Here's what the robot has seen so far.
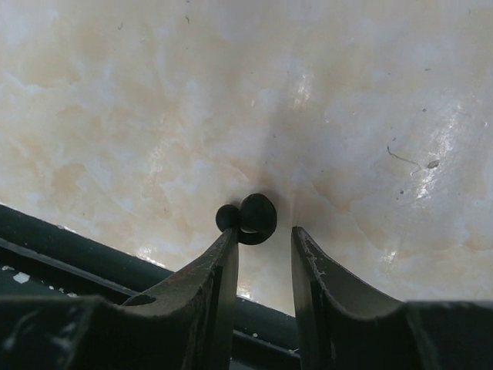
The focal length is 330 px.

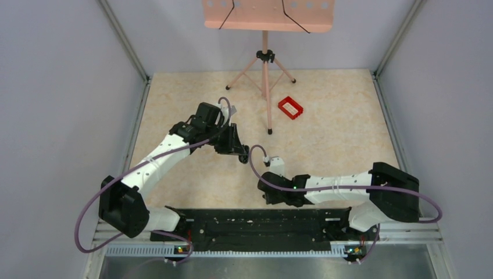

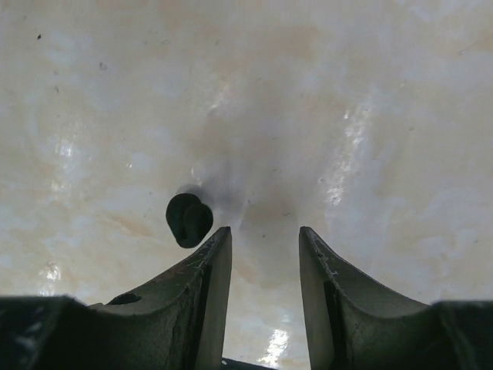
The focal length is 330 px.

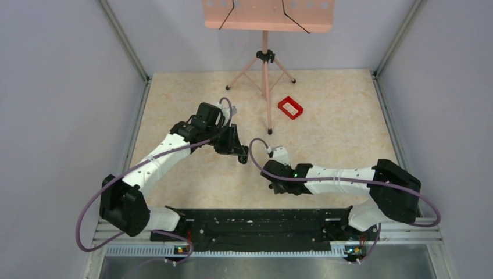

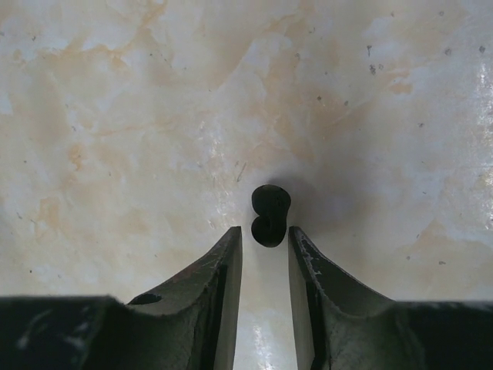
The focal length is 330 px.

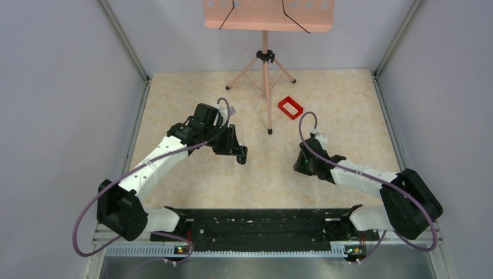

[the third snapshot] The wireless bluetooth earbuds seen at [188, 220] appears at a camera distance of 6 inches.
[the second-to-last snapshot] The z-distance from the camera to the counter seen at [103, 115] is 7 inches.
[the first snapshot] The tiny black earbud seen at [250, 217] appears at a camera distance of 6 inches.
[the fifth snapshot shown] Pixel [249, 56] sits 5 inches from the camera.
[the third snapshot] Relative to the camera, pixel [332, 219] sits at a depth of 6 inches.
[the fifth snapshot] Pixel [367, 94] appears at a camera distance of 5 inches.
